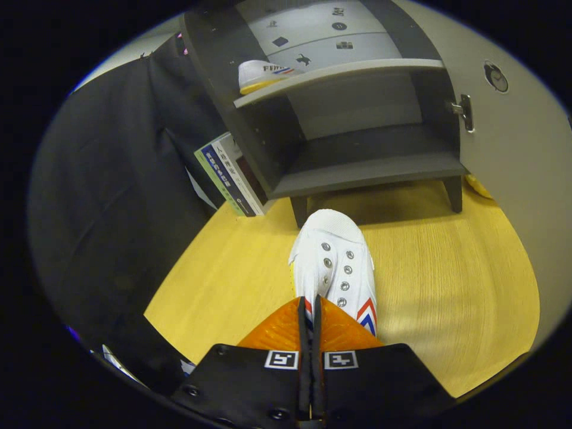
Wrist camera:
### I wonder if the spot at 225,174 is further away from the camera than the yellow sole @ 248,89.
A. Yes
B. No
A. Yes

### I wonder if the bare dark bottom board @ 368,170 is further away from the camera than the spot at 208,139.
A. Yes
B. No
B. No

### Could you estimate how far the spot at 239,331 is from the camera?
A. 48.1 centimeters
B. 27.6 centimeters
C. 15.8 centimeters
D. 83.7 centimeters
B. 27.6 centimeters

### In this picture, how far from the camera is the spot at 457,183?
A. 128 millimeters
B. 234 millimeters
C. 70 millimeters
B. 234 millimeters

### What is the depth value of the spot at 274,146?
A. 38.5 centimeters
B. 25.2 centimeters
A. 38.5 centimeters

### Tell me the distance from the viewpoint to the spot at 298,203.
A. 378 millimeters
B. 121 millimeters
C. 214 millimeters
A. 378 millimeters

